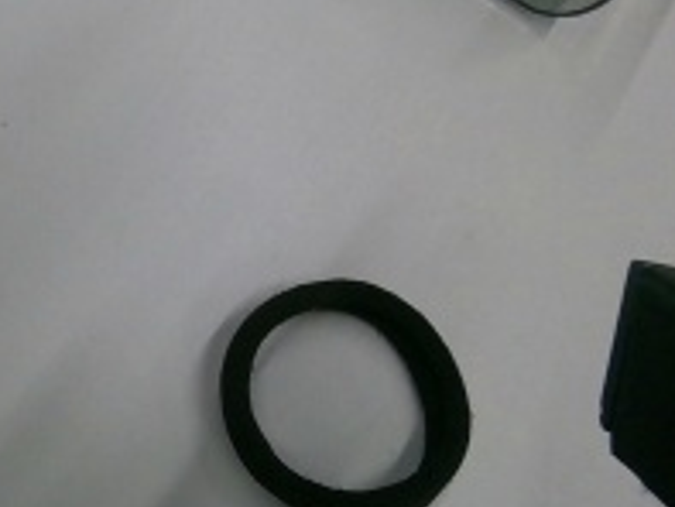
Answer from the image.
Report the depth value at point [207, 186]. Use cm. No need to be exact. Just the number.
16
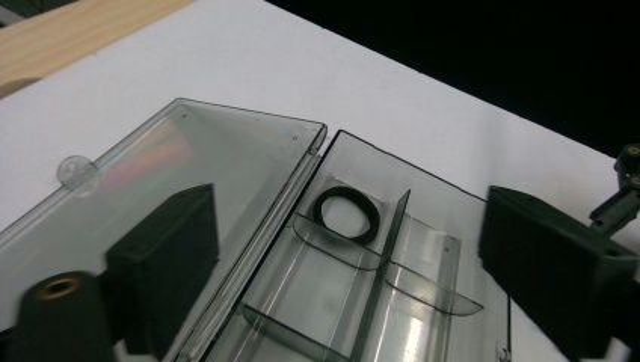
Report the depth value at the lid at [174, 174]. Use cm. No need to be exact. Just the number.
21
